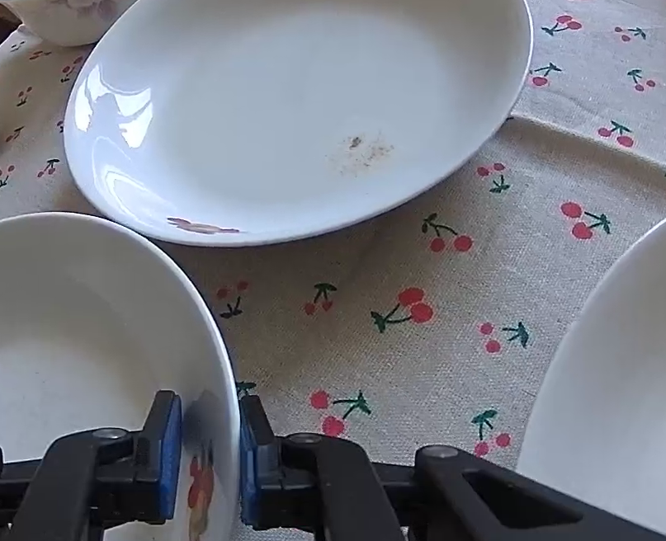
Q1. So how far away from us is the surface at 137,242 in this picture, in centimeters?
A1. Roughly 15.8 centimeters

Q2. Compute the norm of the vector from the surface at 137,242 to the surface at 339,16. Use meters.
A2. Roughly 0.161 meters

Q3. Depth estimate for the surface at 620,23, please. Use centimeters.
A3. Roughly 23.4 centimeters

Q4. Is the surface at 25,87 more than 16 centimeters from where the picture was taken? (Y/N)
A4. Y

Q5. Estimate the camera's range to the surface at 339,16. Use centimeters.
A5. Roughly 26.3 centimeters

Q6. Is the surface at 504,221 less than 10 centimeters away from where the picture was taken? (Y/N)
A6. N

